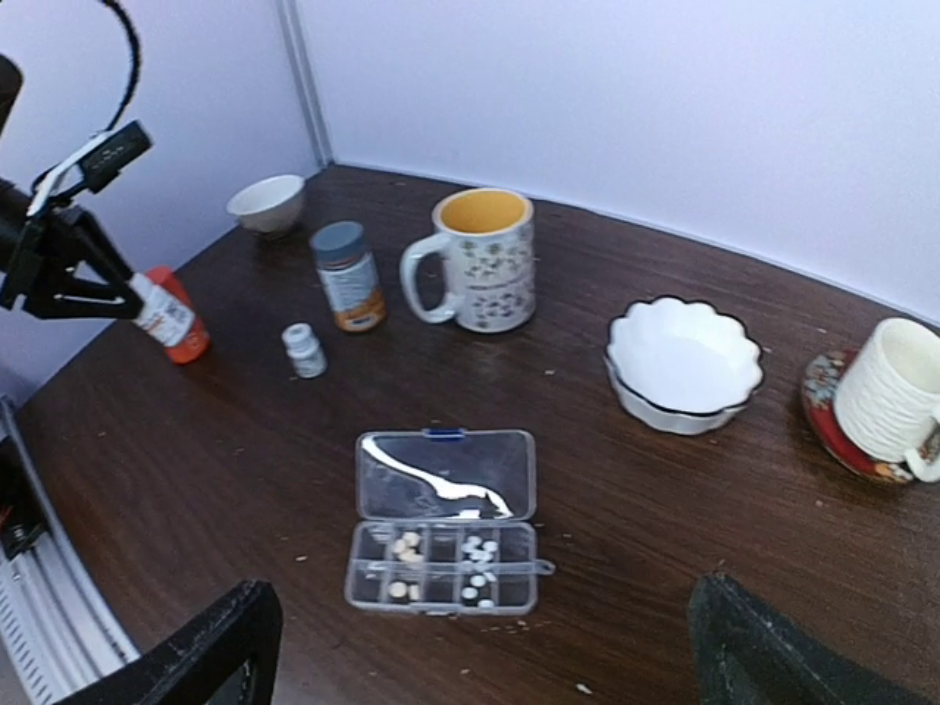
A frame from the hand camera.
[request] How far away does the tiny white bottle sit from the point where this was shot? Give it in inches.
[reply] Approximately 17.9 inches.
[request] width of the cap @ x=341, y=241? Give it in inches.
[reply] Maybe 1.9 inches.
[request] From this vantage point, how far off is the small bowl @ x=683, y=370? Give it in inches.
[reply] Estimated at 16.8 inches.
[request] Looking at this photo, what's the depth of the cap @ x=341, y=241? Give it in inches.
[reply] Approximately 17.6 inches.
